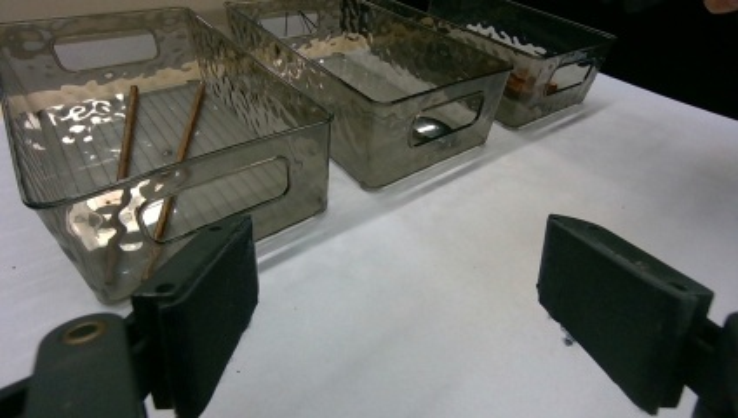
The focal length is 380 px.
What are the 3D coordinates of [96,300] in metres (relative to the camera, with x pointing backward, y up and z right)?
(-0.208, -0.051, -0.150)

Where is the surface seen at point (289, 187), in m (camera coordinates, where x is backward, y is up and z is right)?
(-0.236, 0.013, -0.048)

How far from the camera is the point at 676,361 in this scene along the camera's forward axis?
6.3 centimetres

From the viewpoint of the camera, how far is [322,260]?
243mm

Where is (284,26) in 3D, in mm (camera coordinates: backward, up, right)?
(-452, 219, -99)

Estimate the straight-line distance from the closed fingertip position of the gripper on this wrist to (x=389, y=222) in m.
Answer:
0.162

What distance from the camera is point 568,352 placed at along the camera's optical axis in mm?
207

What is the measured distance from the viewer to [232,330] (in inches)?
3.25

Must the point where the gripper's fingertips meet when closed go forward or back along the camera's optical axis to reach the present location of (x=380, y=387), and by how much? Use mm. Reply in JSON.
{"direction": "forward", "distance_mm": 72}

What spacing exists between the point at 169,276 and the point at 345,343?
0.148 metres

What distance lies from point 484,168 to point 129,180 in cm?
27.3

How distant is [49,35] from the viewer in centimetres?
32.3

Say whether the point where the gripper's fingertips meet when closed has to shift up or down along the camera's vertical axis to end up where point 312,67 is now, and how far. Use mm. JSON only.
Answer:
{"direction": "up", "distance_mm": 116}

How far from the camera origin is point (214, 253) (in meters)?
0.078

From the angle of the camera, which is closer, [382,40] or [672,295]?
[672,295]

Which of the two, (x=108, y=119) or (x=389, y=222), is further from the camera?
(x=108, y=119)

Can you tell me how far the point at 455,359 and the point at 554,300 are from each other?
0.123 m

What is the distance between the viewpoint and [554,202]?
30.9 centimetres

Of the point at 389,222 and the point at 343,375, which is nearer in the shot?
the point at 343,375

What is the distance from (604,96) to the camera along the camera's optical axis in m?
0.481

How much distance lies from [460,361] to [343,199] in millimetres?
143

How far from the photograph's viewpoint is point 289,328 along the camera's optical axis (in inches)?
8.07

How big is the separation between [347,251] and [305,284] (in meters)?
0.037

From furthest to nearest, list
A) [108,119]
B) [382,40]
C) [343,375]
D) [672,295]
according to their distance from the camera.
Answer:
[382,40] > [108,119] > [343,375] > [672,295]

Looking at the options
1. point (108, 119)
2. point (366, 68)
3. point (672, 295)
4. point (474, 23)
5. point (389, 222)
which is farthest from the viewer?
point (474, 23)

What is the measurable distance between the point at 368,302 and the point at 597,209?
214 millimetres

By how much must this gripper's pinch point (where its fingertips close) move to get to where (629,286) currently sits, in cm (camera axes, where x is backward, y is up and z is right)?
(4.2, -0.8, 3.8)
